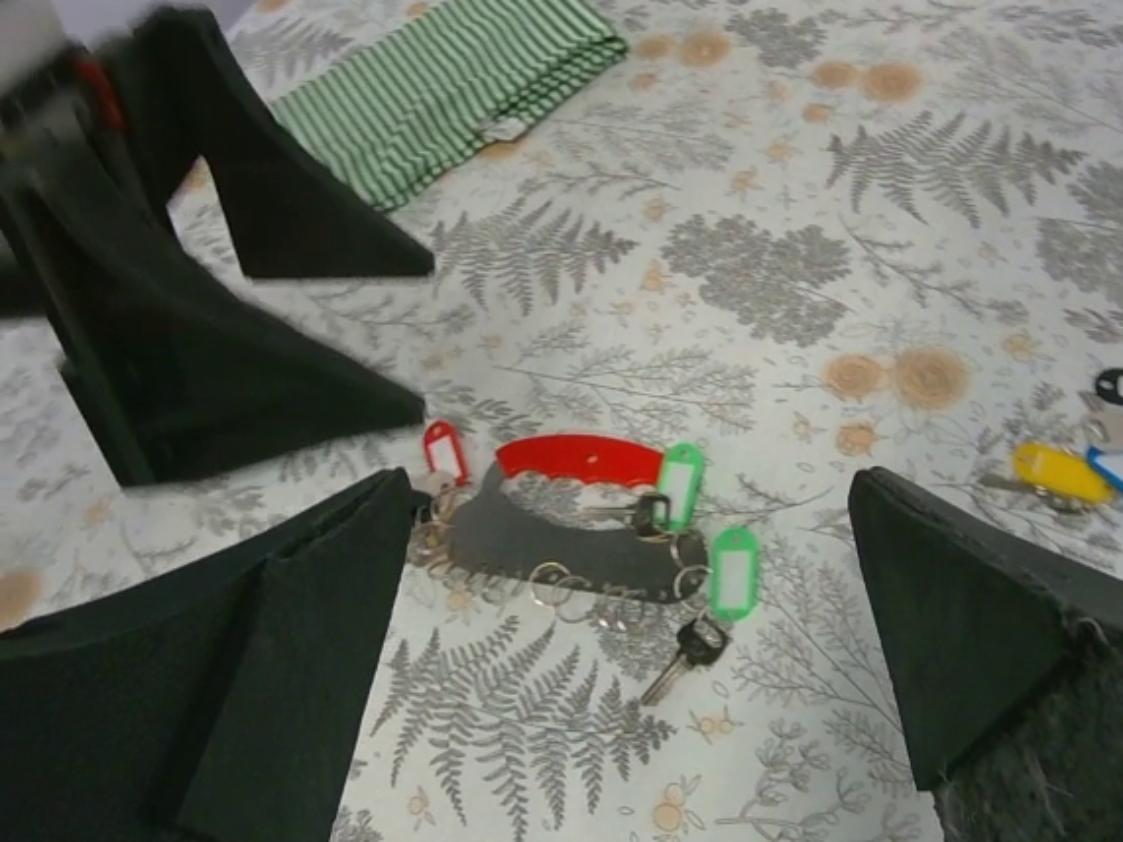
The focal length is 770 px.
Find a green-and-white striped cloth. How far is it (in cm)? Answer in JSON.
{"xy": [482, 65], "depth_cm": 61.6}
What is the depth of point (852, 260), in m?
0.474
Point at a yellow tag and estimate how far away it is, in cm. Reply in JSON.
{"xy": [1043, 467], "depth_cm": 38.8}
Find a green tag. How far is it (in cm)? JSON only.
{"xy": [736, 555], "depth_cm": 39.1}
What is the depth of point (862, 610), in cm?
37.6
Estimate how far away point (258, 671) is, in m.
0.090
